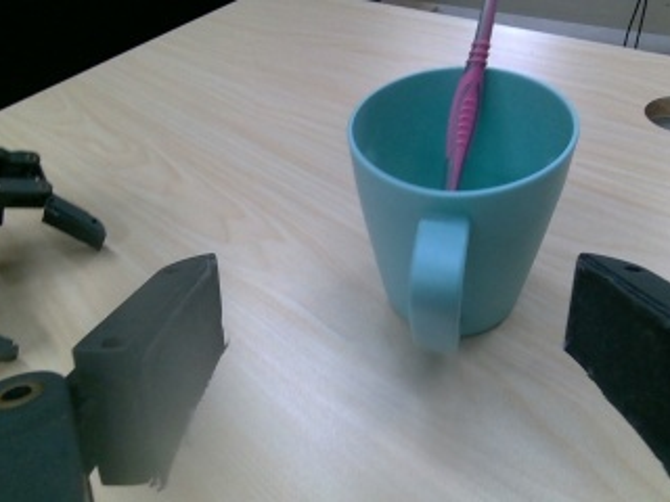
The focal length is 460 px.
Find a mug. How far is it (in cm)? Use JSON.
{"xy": [457, 239], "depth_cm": 14.8}
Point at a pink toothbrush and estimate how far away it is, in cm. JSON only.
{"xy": [465, 99], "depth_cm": 20.0}
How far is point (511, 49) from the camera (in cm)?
42.6
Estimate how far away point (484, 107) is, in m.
0.21
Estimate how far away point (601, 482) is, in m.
0.17
